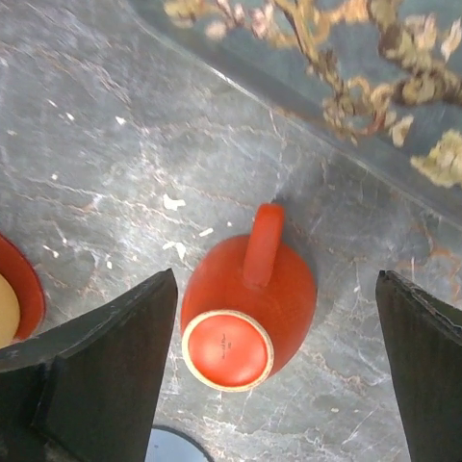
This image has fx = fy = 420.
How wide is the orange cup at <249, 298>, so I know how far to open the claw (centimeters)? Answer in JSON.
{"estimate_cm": 7.0}
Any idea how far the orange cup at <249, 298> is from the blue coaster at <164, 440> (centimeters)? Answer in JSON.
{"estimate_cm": 14.4}
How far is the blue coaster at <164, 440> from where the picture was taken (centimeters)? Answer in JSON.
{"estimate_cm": 25.1}
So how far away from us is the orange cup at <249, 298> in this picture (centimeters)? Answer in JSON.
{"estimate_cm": 16.5}
